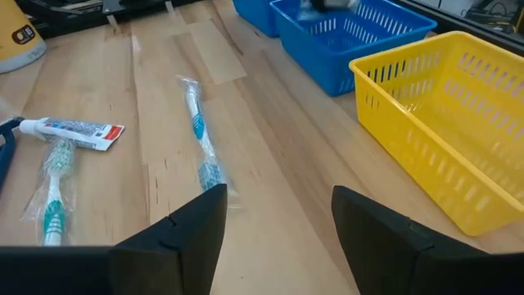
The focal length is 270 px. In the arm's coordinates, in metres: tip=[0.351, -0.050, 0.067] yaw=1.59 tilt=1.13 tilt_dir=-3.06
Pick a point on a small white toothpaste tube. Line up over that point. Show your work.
Small white toothpaste tube: at (93, 135)
Where the gripper would land: (291, 268)
Offset right in the picture ≈ -0.186 m
Offset up in the picture ≈ 0.133 m
Picture right, in the arm's axes = (cos(yaw), sin(yaw)) = (cos(1.59), sin(1.59)) = (-0.019, 1.000)
Picture up, in the arm's axes = (-sin(yaw), cos(yaw)) = (-1.000, -0.019)
Move = offset right * picture right + offset up * picture up = -0.186 * (-0.019, 1.000) + 0.133 * (-1.000, -0.019) = (-0.129, -0.189) m
Goal = tip + move = (0.351, -0.050) + (-0.129, -0.189) = (0.222, -0.239) m
Length of the move = sqrt((-0.129)^2 + (-0.189)^2) = 0.229 m
Already lined up (within 0.02 m)? 0.229 >= 0.02, so no
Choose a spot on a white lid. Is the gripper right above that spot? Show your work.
White lid: at (28, 124)
Where the gripper would land: (291, 268)
Offset right in the picture ≈ -0.256 m
Offset up in the picture ≈ 0.144 m
Picture right, in the arm's axes = (cos(yaw), sin(yaw)) = (cos(1.59), sin(1.59)) = (-0.019, 1.000)
Picture up, in the arm's axes = (-sin(yaw), cos(yaw)) = (-1.000, -0.019)
Move = offset right * picture right + offset up * picture up = -0.256 * (-0.019, 1.000) + 0.144 * (-1.000, -0.019) = (-0.139, -0.259) m
Goal = tip + move = (0.351, -0.050) + (-0.139, -0.259) = (0.212, -0.309) m
Length of the move = sqrt((-0.139)^2 + (-0.259)^2) = 0.294 m
Lined up (within 0.02 m)? 0.294 >= 0.02, so no
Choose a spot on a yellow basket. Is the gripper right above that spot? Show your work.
Yellow basket: at (440, 85)
Where the gripper would land: (291, 268)
Offset right in the picture ≈ 0.152 m
Offset up in the picture ≈ 0.153 m
Picture right, in the arm's axes = (cos(yaw), sin(yaw)) = (cos(1.59), sin(1.59)) = (-0.019, 1.000)
Picture up, in the arm's axes = (-sin(yaw), cos(yaw)) = (-1.000, -0.019)
Move = offset right * picture right + offset up * picture up = 0.152 * (-0.019, 1.000) + 0.153 * (-1.000, -0.019) = (-0.156, 0.149) m
Goal = tip + move = (0.351, -0.050) + (-0.156, 0.149) = (0.195, 0.099) m
Length of the move = sqrt((-0.156)^2 + 0.149^2) = 0.216 m
Lined up (within 0.02 m)? 0.216 >= 0.02, so no
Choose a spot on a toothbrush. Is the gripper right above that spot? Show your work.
Toothbrush: at (60, 156)
Where the gripper would land: (291, 268)
Offset right in the picture ≈ -0.203 m
Offset up in the picture ≈ 0.102 m
Picture right, in the arm's axes = (cos(yaw), sin(yaw)) = (cos(1.59), sin(1.59)) = (-0.019, 1.000)
Picture up, in the arm's axes = (-sin(yaw), cos(yaw)) = (-1.000, -0.019)
Move = offset right * picture right + offset up * picture up = -0.203 * (-0.019, 1.000) + 0.102 * (-1.000, -0.019) = (-0.098, -0.205) m
Goal = tip + move = (0.351, -0.050) + (-0.098, -0.205) = (0.253, -0.255) m
Length of the move = sqrt((-0.098)^2 + (-0.205)^2) = 0.227 m
Lined up (within 0.02 m)? 0.227 >= 0.02, so no
